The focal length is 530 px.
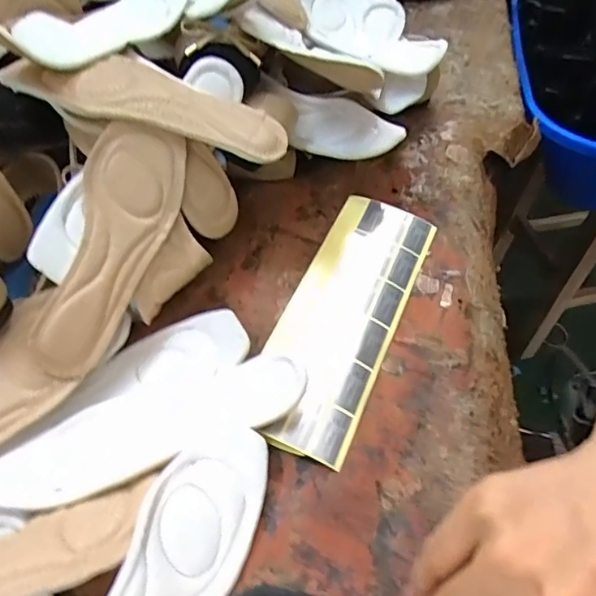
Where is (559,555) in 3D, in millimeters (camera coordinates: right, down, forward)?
(78, 77, 158)

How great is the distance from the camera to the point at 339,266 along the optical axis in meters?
0.464

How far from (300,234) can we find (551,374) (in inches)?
36.28

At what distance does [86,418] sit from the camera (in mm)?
393

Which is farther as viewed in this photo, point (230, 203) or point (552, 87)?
point (552, 87)

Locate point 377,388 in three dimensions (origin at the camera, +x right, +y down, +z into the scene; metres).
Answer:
(0.063, 0.071, 0.414)

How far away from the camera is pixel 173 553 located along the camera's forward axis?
328 mm

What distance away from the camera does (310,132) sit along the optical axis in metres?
0.508

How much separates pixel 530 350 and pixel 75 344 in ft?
3.451

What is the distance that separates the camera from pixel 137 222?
403 millimetres

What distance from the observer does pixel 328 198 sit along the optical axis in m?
0.540

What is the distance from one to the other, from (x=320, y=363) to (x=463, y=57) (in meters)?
0.469

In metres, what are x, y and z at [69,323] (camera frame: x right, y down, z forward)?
(-0.165, 0.018, 0.382)

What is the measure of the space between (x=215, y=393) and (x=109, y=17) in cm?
36.5

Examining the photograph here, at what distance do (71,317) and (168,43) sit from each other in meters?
0.314

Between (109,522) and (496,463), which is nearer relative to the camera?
(109,522)

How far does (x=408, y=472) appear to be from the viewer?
0.374 m

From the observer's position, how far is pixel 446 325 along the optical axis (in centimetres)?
44.3

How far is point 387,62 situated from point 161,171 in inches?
10.01

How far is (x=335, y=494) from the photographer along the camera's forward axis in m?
0.367

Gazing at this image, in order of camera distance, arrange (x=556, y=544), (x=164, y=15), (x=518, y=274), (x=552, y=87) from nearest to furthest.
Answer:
(x=556, y=544), (x=164, y=15), (x=552, y=87), (x=518, y=274)

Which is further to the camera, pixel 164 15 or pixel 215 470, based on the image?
pixel 164 15

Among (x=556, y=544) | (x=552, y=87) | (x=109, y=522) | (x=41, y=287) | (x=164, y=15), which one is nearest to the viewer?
(x=556, y=544)
